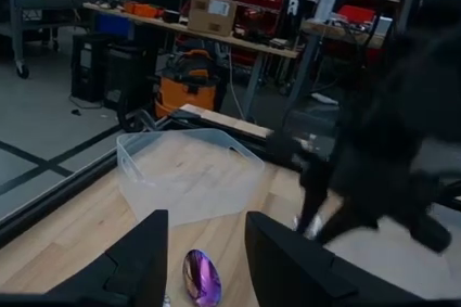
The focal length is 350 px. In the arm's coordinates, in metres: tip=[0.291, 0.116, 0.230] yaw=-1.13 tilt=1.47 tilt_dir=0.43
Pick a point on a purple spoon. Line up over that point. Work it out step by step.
Purple spoon: pixel (204, 280)
Spot straight below the gripper: below the image
Offset right in the image ≈ 0.047 m
Offset up in the image ≈ 0.195 m
Image right, in the arm's axes = (cos(yaw), sin(yaw)) = (cos(-1.13), sin(-1.13)) = (0.427, -0.904)
Image up, in the arm's axes = (-sin(yaw), cos(yaw)) = (0.904, 0.427)
Move = offset right × image right + offset up × image up = 0.047 × (0.427, -0.904) + 0.195 × (0.904, 0.427) = (0.196, 0.041) m
Goal = tip + move = (0.291, 0.116) + (0.196, 0.041) = (0.487, 0.157) m
Length of the move = √(0.196² + 0.041²) = 0.200 m
Lined up already (within 0.02 m)? 0.200 ≥ 0.02, so no
